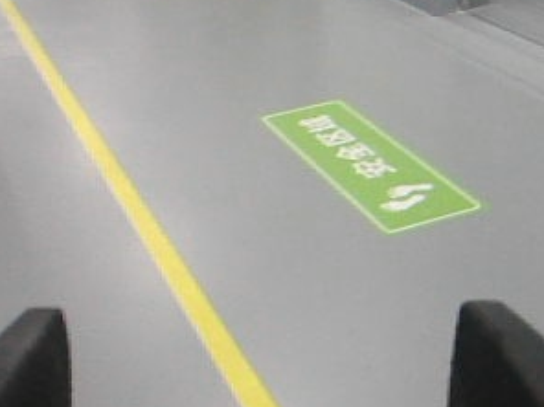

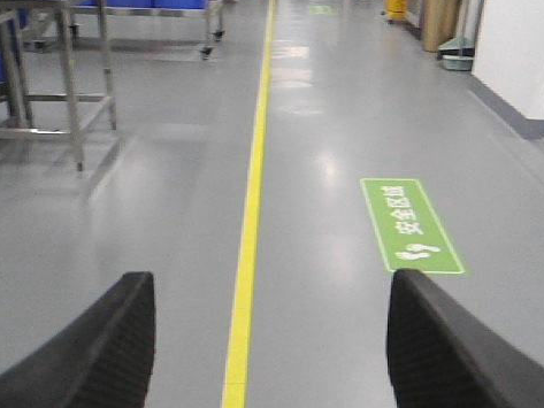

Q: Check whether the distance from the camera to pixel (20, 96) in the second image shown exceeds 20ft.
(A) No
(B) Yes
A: A
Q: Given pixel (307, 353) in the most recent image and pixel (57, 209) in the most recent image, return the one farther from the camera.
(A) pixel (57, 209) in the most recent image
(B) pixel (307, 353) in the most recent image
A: A
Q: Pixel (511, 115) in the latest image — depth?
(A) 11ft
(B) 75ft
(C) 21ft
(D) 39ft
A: A
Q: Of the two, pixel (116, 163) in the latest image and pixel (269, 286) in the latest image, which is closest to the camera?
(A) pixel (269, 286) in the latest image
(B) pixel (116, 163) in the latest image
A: A
